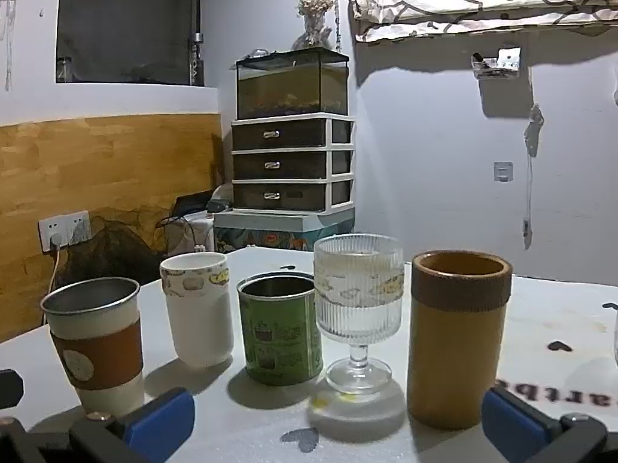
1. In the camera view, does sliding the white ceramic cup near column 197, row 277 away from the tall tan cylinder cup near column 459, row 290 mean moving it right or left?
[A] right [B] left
B
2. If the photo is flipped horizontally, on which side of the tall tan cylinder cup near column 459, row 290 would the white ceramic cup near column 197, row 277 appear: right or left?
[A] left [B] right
B
